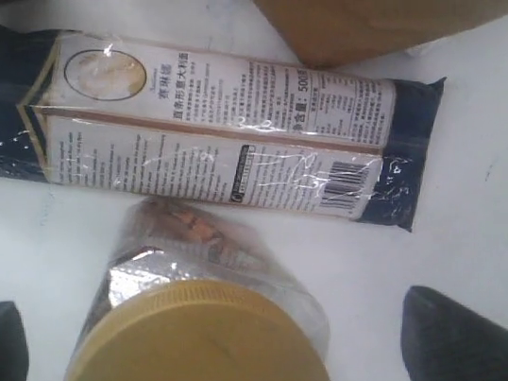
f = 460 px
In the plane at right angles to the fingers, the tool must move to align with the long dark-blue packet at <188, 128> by 1 centimetre to the left and 2 centimetres up.
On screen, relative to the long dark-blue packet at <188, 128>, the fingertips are lower.
